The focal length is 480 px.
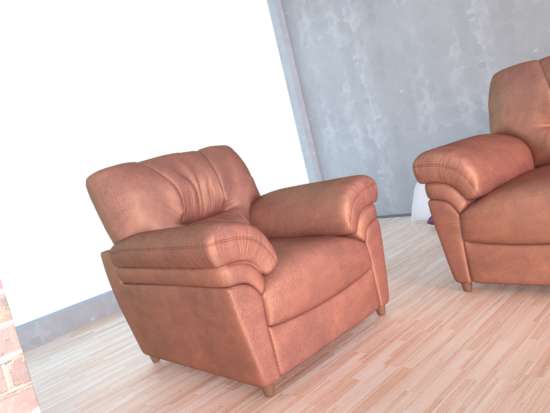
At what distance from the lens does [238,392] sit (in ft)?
5.61

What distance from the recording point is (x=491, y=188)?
203cm

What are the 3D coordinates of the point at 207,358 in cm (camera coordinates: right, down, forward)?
(-25, 56, 177)

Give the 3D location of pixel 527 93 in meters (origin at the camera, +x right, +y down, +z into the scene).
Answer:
(1.27, -0.57, 2.40)

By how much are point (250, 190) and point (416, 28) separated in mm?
2265

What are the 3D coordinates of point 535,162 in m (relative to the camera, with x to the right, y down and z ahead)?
(1.29, -0.22, 2.35)

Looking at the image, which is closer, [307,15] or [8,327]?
[8,327]

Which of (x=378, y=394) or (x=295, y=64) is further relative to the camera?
(x=295, y=64)

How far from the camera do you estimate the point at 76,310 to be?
313cm

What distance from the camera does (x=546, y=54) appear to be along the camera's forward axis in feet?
10.5

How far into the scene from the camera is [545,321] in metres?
1.68

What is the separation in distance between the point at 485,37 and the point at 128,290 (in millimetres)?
3009

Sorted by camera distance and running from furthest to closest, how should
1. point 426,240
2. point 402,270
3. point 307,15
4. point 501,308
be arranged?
point 307,15 → point 426,240 → point 402,270 → point 501,308

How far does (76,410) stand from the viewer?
1890 mm

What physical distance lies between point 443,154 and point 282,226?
770mm

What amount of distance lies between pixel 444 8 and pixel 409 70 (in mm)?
526

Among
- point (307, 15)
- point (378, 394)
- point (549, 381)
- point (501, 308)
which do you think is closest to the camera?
point (549, 381)

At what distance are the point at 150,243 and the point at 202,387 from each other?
0.59 meters

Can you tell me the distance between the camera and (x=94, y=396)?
1.98 m

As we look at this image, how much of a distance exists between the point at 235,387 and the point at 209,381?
16 centimetres

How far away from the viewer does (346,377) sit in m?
1.63

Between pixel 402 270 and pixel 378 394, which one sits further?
pixel 402 270

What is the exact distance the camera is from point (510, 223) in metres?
1.87
